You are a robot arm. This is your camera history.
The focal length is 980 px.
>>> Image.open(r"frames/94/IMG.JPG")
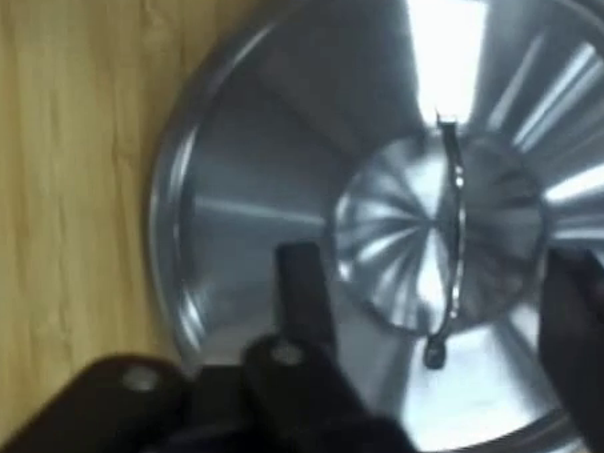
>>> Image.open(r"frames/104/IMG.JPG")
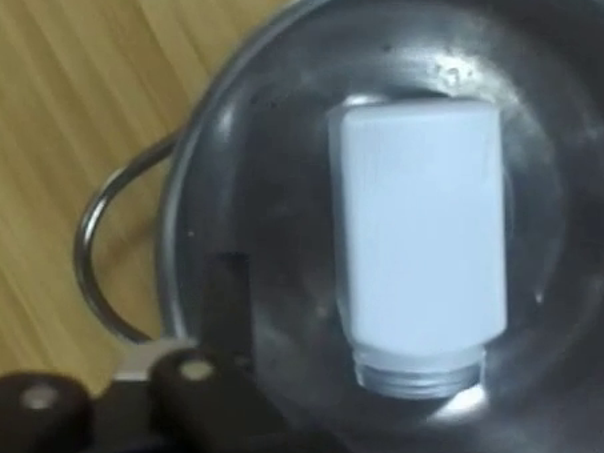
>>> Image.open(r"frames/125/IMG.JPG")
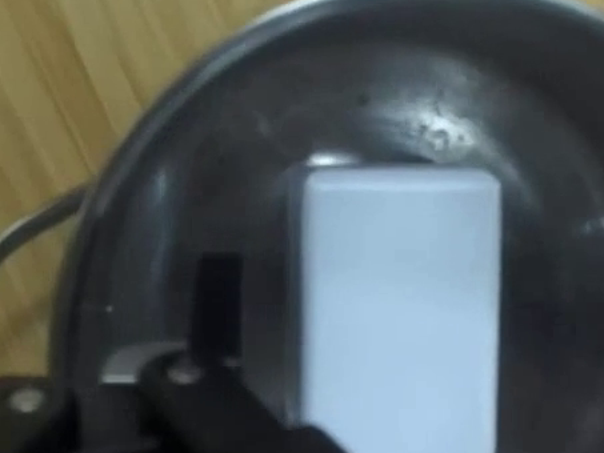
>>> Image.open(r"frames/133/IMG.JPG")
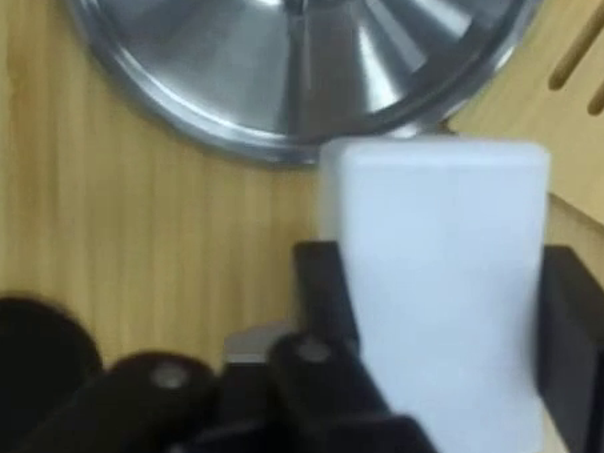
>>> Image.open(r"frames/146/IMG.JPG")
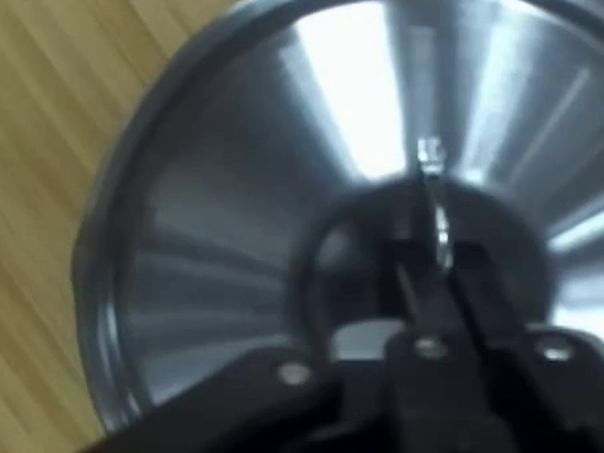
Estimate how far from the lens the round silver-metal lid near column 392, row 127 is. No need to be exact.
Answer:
164mm
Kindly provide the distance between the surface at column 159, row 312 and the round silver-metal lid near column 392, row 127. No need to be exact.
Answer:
51mm
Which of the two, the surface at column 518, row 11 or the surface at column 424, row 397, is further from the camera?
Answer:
the surface at column 518, row 11
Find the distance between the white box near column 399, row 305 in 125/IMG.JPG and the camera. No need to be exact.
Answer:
163mm
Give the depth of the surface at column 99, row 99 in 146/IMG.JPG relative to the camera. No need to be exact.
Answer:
234mm
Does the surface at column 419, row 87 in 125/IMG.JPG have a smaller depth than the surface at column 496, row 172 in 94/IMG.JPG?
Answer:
yes
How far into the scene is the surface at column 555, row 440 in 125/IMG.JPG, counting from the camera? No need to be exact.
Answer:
193mm
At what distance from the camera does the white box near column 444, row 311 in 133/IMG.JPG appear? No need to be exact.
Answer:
158mm
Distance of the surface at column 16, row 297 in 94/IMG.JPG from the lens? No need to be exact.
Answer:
212mm
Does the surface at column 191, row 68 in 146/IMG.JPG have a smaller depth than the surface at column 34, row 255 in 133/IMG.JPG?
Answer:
yes
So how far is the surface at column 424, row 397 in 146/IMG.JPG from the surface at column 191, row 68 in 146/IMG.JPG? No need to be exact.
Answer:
74mm
